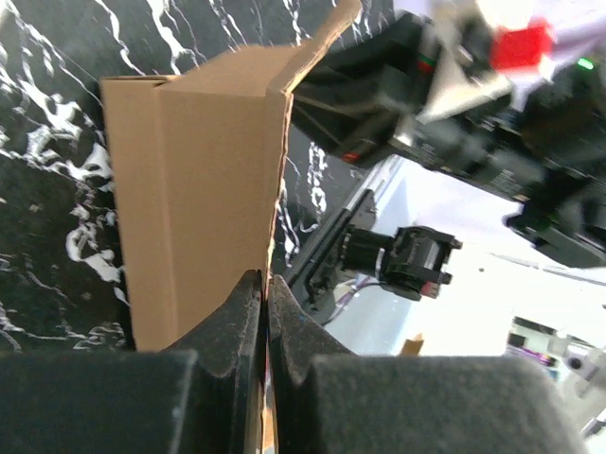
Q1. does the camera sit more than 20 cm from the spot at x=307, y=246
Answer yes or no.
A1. Yes

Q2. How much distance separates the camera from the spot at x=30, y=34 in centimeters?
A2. Approx. 20.0 cm

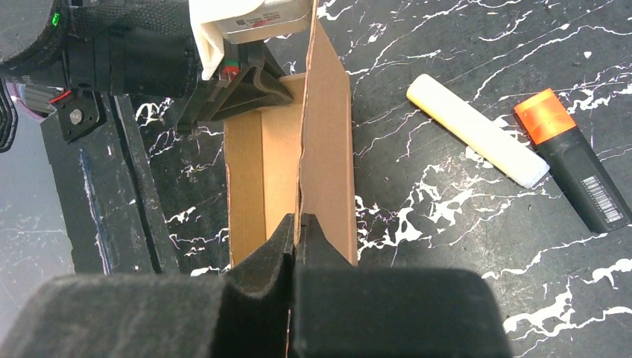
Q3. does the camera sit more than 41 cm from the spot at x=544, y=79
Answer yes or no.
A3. No

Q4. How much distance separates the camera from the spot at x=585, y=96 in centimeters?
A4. Approx. 23.4 cm

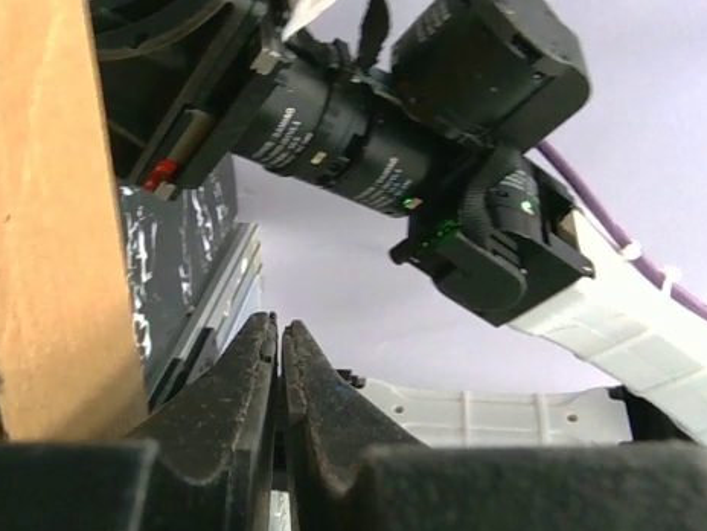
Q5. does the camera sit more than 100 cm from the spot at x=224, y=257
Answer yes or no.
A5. No

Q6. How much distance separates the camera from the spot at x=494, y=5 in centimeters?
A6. Approx. 24.7 cm

